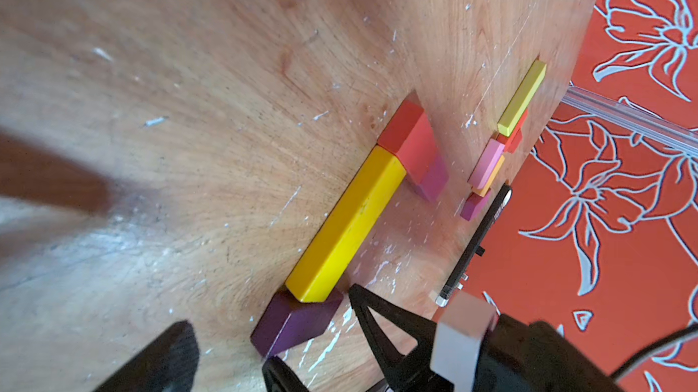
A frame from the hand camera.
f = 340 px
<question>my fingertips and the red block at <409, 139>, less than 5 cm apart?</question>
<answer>no</answer>
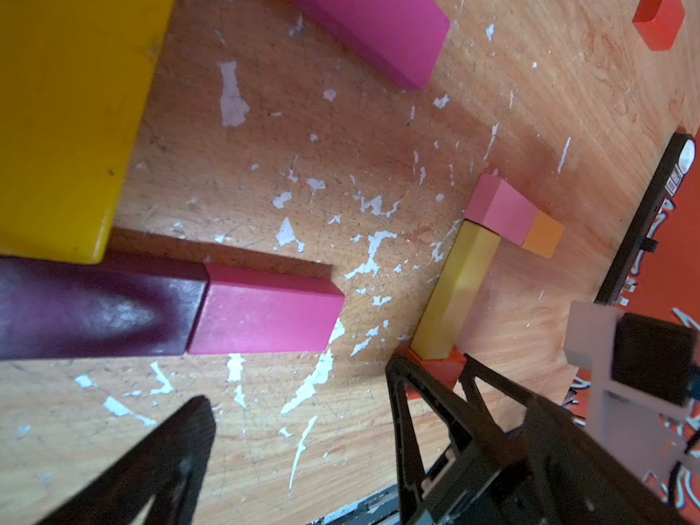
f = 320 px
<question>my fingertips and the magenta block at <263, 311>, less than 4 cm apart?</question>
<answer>no</answer>
